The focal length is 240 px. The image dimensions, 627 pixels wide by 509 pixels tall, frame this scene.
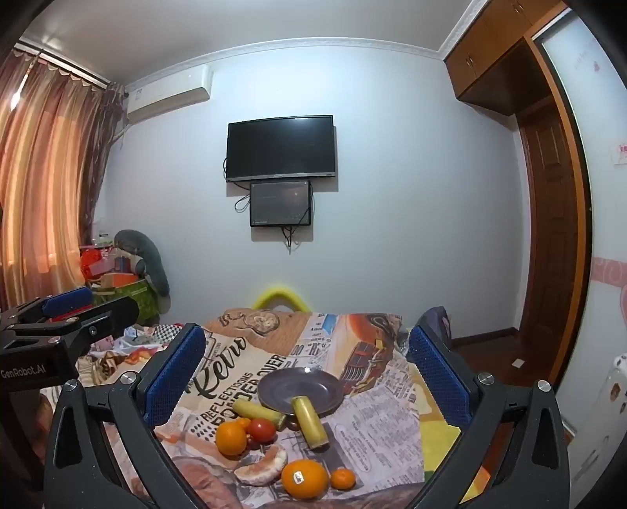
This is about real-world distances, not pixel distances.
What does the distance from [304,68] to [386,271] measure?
5.363 ft

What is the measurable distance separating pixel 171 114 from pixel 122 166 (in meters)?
0.641

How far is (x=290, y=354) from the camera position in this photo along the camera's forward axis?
68.6 centimetres

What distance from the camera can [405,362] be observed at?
615 mm

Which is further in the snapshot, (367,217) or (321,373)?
(367,217)

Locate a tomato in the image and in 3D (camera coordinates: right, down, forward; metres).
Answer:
[261,430], at (-0.077, 0.293, 0.335)

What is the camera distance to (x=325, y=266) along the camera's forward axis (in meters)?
1.592

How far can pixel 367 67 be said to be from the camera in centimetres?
138.9

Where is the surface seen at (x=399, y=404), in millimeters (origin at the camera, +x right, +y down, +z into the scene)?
(200, 310, 424)

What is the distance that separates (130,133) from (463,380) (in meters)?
2.512

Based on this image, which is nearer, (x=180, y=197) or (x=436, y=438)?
(x=436, y=438)

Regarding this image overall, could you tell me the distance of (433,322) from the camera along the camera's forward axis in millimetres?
1392

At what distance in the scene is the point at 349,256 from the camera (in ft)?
5.169

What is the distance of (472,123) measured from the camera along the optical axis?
1.393 metres

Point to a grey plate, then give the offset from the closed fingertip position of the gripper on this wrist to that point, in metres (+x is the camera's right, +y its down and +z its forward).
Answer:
(290,387), offset (-0.039, 0.266, 0.387)

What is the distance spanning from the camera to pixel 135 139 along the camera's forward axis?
5.075ft

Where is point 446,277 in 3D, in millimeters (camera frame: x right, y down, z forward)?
(1025, 134, 1559)

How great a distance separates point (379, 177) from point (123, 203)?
2.067 m

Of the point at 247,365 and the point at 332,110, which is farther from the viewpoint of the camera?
the point at 332,110
